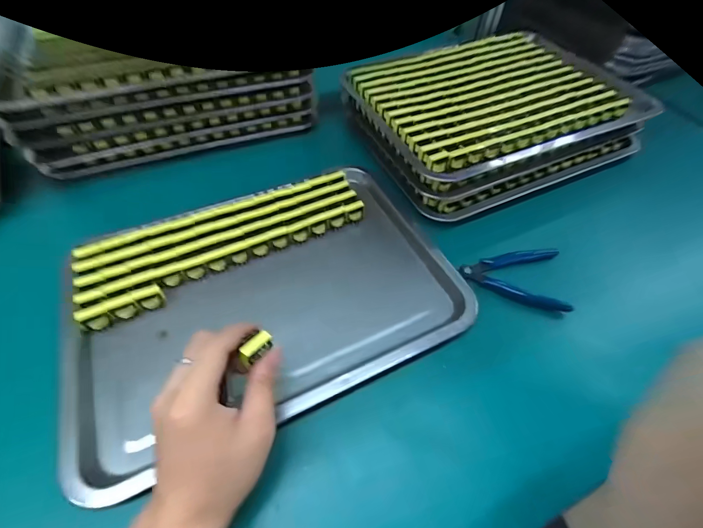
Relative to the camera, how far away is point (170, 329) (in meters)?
0.365

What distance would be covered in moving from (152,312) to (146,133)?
0.847 ft

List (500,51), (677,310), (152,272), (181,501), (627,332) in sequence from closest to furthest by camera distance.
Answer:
(181,501) → (677,310) → (627,332) → (152,272) → (500,51)

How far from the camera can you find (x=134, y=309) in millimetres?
348

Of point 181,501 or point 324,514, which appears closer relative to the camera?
point 181,501

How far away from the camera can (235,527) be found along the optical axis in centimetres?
25.3

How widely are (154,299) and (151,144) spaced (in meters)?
0.250

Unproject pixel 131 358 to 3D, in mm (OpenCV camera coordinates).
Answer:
(-215, 92, 336)

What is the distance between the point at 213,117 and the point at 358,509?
1.628 ft

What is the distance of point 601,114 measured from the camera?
0.471 m

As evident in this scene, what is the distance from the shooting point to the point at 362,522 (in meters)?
0.280

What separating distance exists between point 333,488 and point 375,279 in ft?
0.689

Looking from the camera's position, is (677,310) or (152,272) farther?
(152,272)

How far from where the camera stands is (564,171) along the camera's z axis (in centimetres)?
47.6

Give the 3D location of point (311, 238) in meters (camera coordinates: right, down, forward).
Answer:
(-0.049, -0.032, 0.421)

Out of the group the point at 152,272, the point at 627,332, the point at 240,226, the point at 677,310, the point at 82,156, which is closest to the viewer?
the point at 677,310

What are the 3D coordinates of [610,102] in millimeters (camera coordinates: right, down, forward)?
(358, -223, 476)

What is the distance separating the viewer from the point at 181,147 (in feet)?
1.637

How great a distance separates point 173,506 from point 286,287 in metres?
0.231

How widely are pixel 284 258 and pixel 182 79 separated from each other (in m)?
0.260

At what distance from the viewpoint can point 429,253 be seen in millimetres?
391

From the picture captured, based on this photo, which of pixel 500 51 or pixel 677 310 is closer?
pixel 677 310

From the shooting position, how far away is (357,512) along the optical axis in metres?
0.282
